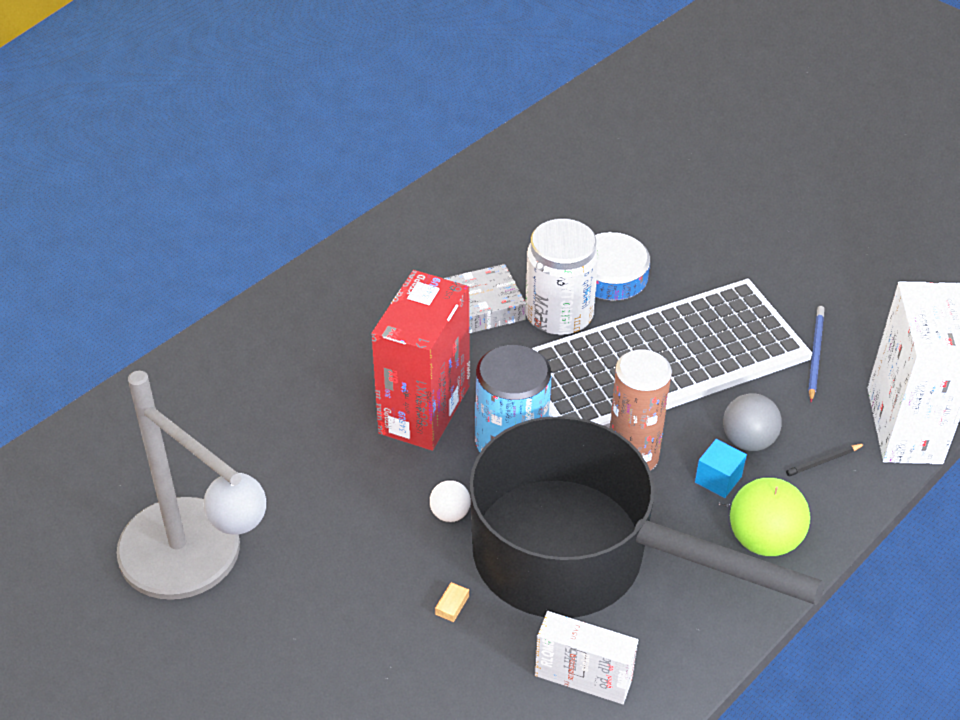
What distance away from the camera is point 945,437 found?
1432 mm

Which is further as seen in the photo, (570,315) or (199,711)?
(570,315)

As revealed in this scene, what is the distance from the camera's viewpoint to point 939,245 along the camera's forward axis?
5.568ft

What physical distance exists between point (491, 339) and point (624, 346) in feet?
0.484

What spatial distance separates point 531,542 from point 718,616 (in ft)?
0.625

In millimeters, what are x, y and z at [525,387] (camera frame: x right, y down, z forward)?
(44, 27, 1382)

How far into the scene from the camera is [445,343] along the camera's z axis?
1405 millimetres

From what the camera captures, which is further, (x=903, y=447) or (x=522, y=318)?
(x=522, y=318)

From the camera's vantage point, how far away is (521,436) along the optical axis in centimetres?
138.1

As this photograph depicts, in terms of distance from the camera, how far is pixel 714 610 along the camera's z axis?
1336 millimetres

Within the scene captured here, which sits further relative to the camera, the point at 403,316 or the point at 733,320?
the point at 733,320

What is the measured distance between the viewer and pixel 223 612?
1.331 metres

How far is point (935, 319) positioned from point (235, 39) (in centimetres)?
260.5

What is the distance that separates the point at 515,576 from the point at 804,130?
32.96 inches

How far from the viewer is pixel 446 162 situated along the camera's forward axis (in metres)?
1.802

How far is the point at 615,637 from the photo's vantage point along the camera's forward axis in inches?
48.71

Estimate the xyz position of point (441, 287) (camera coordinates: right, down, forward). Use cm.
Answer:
(-3.8, -7.2, 142.4)
